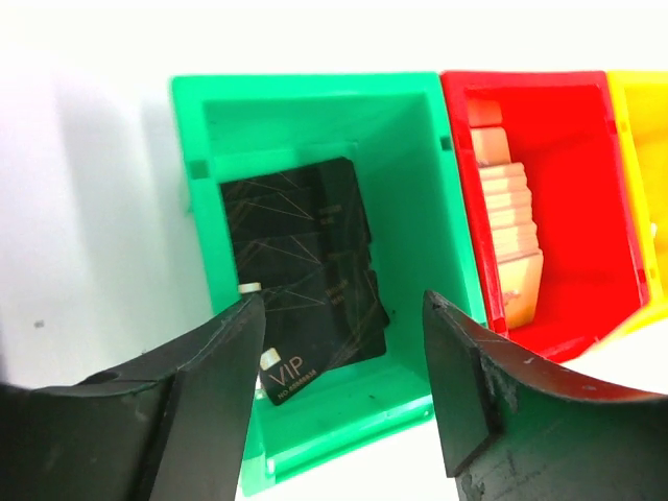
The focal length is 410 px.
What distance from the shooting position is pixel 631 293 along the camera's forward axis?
0.243 m

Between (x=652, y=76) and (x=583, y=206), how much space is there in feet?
0.311

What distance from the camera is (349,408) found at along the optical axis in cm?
21.1

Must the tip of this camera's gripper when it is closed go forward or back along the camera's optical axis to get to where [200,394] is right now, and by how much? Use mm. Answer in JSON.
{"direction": "back", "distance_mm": 65}

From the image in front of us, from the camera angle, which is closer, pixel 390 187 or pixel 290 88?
pixel 290 88

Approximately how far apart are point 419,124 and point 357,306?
0.105 metres

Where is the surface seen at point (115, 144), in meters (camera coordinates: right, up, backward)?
(-0.114, 0.054, -0.206)

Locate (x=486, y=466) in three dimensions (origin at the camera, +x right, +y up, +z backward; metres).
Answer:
(0.030, -0.043, -0.081)

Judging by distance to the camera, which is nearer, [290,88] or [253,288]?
[290,88]

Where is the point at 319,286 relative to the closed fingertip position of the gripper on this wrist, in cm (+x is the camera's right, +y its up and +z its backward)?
(-1.2, -0.1, -8.6)

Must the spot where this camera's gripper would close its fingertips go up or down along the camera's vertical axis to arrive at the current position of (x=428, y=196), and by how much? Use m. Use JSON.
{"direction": "up", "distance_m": 0.046}

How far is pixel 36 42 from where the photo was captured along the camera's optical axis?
0.196m

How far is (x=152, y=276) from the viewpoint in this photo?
8.21 inches

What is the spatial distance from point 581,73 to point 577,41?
0.164m

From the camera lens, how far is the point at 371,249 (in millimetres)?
246

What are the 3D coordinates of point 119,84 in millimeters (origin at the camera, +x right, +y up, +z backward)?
(-114, 87, -209)

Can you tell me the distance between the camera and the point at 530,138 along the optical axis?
0.275 m

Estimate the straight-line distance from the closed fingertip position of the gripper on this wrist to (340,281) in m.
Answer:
0.087

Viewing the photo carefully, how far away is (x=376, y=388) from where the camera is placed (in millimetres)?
224

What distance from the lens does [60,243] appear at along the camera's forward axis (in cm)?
19.4

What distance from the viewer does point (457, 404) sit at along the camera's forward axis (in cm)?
10.1

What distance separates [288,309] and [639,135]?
30.8 centimetres

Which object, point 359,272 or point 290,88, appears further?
point 359,272

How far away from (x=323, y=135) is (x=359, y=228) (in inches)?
2.23

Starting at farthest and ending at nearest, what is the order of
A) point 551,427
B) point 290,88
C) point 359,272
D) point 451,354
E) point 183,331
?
point 359,272, point 183,331, point 290,88, point 451,354, point 551,427

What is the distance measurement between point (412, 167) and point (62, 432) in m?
0.183

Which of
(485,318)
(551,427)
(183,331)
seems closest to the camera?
(551,427)
